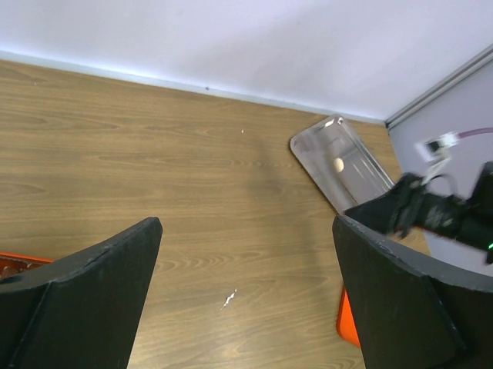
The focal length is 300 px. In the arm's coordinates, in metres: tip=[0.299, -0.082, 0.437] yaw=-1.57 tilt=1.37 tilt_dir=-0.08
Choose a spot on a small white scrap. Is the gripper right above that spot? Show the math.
Small white scrap: at (229, 297)
Spot straight below the gripper: (147, 303)
Error right in the image ~ 0.145 m
Error up in the image ~ 0.017 m
Image right, in the arm's axes = (cos(yaw), sin(yaw)) = (cos(-1.57), sin(-1.57)) = (0.001, -1.000)
Image up, in the arm's axes = (-sin(yaw), cos(yaw)) = (1.000, 0.001)
Move = error right * image right + error up * image up = 0.145 * (0.001, -1.000) + 0.017 * (1.000, 0.001) = (0.017, -0.145) m
New position = tip + move = (0.299, -0.082) + (0.017, -0.145) = (0.316, -0.227) m
Length of the move = sqrt(0.017**2 + (-0.145)**2) = 0.146 m
Lined up (within 0.02 m)? 0.146 >= 0.02, so no
